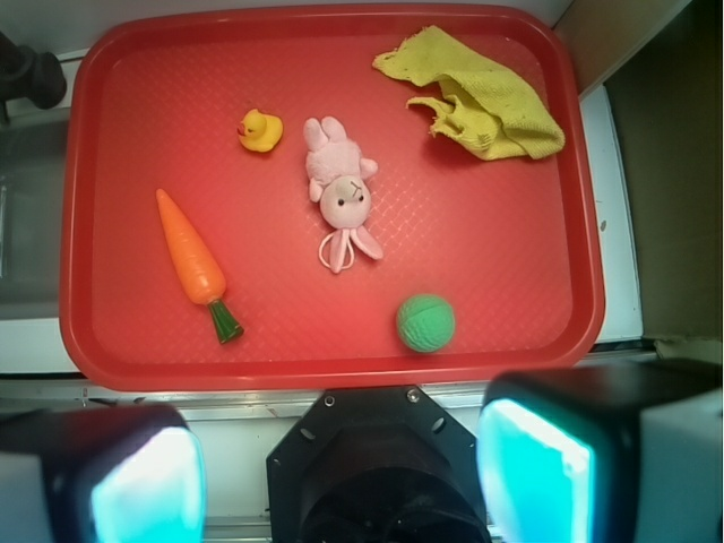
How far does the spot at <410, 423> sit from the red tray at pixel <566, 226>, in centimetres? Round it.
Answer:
19
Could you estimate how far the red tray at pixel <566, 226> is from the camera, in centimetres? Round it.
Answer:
28
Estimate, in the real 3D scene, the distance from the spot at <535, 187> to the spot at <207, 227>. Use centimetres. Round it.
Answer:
26
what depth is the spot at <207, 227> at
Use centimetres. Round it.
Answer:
28
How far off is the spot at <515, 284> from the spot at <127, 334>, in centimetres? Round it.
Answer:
30
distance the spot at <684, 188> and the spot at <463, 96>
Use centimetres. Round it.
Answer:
17
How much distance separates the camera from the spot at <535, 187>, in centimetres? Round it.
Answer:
29
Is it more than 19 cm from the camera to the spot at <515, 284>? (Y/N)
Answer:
Y.
